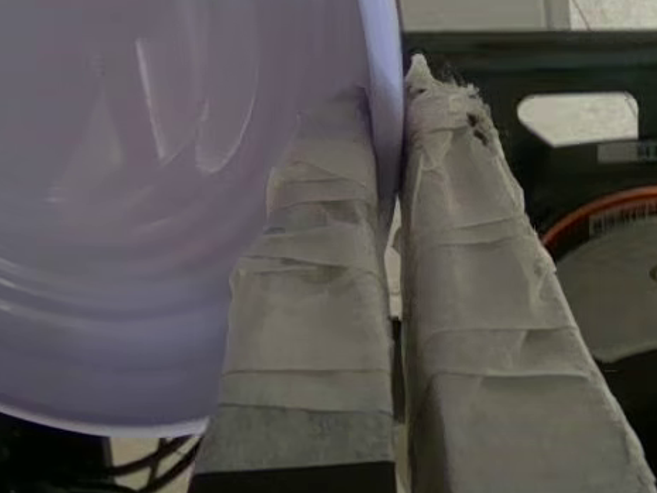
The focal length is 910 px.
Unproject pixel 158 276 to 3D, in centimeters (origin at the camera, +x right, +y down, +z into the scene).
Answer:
(-4.0, 0.7, 21.1)

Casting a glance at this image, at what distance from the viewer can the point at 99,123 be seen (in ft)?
0.674

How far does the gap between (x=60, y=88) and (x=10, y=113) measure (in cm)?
1.6

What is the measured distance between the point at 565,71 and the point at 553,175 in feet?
0.103

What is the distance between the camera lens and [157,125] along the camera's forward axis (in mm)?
199

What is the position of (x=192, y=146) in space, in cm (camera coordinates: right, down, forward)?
(-3.0, -2.2, 19.6)

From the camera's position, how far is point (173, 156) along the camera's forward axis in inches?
7.89

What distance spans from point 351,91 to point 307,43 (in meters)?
0.017

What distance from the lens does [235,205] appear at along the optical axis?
194mm

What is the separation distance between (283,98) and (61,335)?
0.085 metres

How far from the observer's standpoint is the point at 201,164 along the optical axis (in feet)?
0.644

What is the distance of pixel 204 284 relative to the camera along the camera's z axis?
0.205 m

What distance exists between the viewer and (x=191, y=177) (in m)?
0.200

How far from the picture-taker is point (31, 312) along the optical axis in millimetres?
220

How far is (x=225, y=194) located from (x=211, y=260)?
0.017 metres

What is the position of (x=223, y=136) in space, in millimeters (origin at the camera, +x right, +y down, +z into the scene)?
(-23, -23, 189)

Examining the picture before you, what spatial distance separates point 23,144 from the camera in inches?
8.41
